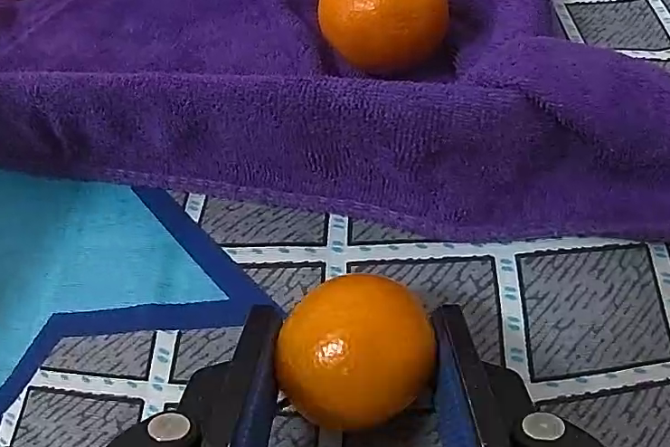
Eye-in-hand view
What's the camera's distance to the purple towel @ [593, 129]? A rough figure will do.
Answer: Around 5 inches.
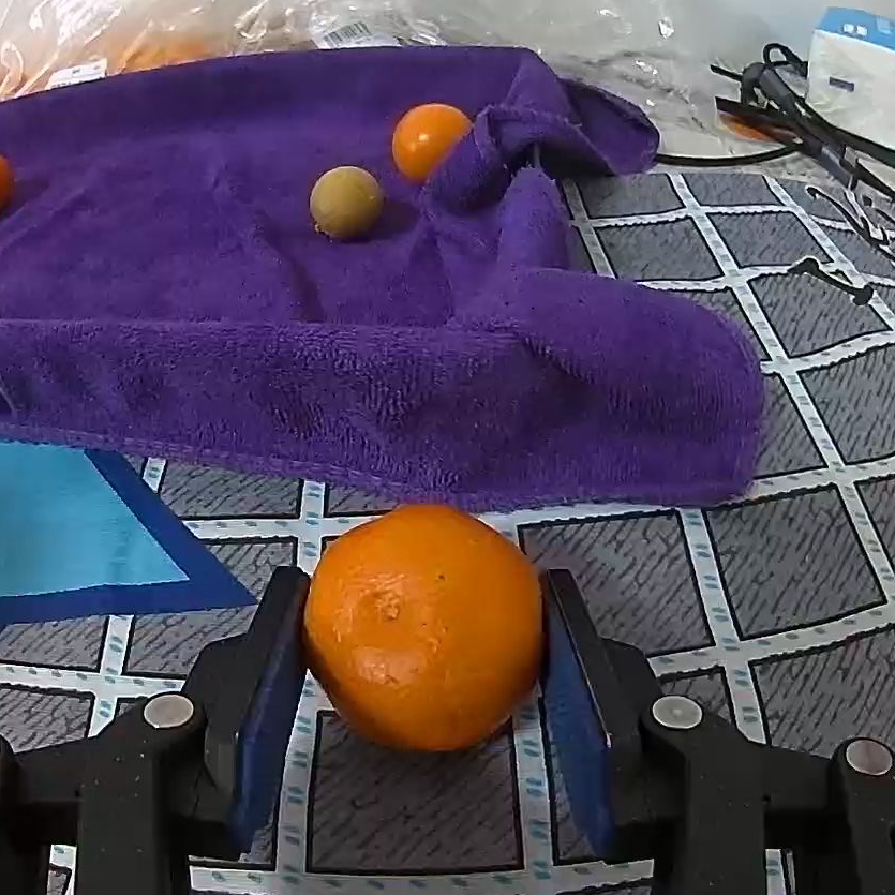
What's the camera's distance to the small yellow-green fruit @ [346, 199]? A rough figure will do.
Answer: Around 8 inches.
